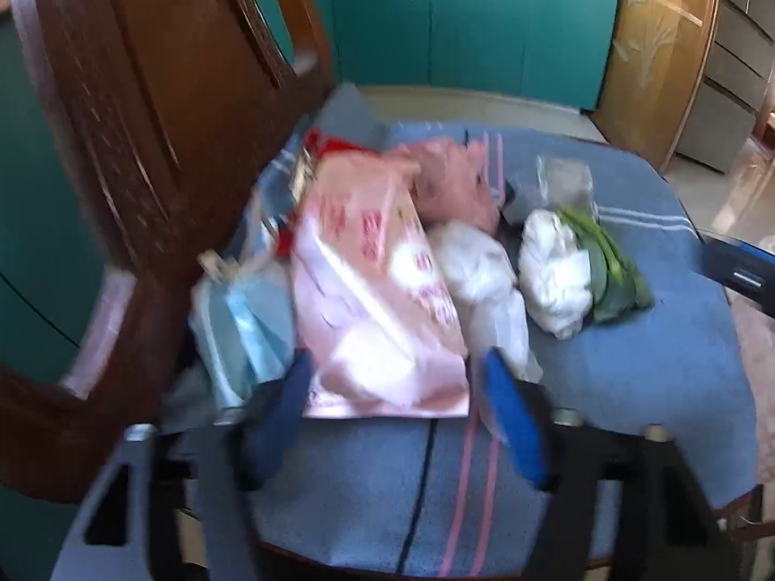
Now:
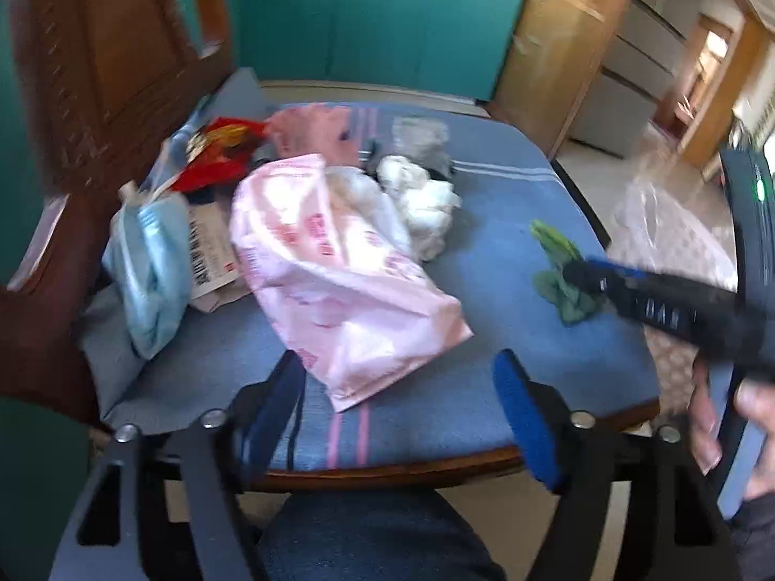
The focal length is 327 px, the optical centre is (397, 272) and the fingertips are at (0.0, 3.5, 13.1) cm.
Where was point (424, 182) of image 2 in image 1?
[573, 249]
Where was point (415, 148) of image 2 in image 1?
[563, 197]
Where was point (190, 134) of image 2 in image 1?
[290, 164]
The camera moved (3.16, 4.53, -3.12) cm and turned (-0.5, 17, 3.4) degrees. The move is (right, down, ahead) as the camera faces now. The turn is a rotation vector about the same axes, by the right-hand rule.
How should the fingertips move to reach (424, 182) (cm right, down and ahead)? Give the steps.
In image 1: (573, 249)
Lens distortion: significant, but it mostly cancels in the depth
With the camera's turn undone = (573, 249) rotated by (0.5, -17, -3.4) degrees = (461, 242)
Shift in y = 242 − 182 = 60 px
Pixels from centre = 242 − 272 = -30 px
Depth = (focal length × move down − pixels from centre × move ahead) ÷ shift = (327 × 4.53 − (-30) × (-3.12)) ÷ 60 = (1481.31 − 93.6) ÷ 60 = 1387.71 ÷ 60 = 23.1 cm
Right of the camera ≈ 2.0 cm
Down from the camera ≈ -6.6 cm
From the fingertips = (right, down, depth) − fingertips = (2.0, -6.6, 23.1) − (0.0, 3.5, 13.1) = (2.0, -10.1, 10.0) cm
Is that point where the fingertips would close? no
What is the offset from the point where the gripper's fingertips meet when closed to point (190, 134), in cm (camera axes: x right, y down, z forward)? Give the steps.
In image 1: (290, 164)
Lens distortion: too large to triangulate
Depth ≈ 21.8 cm
Right of the camera ≈ -17.5 cm
Down from the camera ≈ -11.7 cm
From the fingertips = (right, down, depth) − fingertips = (-17.5, -11.7, 21.8) − (0.0, 3.5, 13.1) = (-17.5, -15.2, 8.7) cm
Is that point where the fingertips would close? no
